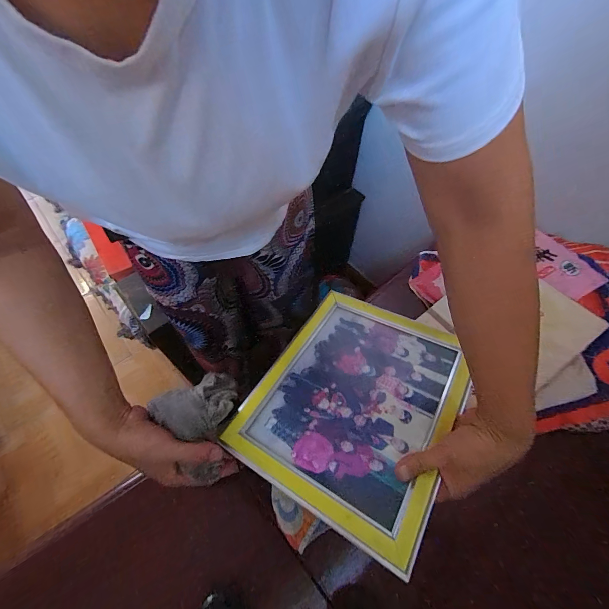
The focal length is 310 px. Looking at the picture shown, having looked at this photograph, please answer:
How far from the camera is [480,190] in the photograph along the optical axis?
257mm

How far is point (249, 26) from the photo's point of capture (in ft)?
0.579

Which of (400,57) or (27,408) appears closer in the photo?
(400,57)

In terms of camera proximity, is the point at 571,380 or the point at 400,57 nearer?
the point at 400,57

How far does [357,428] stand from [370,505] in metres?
0.081

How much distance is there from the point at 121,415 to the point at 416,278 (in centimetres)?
52.4

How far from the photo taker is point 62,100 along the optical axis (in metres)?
0.175

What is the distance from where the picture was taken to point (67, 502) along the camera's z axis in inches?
39.07

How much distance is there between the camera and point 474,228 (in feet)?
0.881

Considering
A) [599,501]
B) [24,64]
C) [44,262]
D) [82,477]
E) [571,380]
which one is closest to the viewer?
[24,64]

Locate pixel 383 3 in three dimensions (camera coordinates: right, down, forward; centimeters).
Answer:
(4.4, -16.6, 17.1)

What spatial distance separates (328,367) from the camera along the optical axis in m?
0.445

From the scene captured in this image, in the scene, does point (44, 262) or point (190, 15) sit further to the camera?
point (44, 262)

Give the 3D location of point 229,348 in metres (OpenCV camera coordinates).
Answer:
(-0.191, 0.111, 0.784)

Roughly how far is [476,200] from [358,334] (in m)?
0.263

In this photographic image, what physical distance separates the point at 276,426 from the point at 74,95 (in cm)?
36.4

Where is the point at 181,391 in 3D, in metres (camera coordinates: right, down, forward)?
(-0.154, 0.109, 0.387)

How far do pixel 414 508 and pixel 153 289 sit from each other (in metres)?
0.520

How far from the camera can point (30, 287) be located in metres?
0.312

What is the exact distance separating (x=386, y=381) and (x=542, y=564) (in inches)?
20.23

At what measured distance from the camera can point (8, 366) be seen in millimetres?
1192

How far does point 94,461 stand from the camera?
112.2cm

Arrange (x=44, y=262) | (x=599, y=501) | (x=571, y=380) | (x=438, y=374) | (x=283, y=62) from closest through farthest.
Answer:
1. (x=283, y=62)
2. (x=44, y=262)
3. (x=438, y=374)
4. (x=571, y=380)
5. (x=599, y=501)
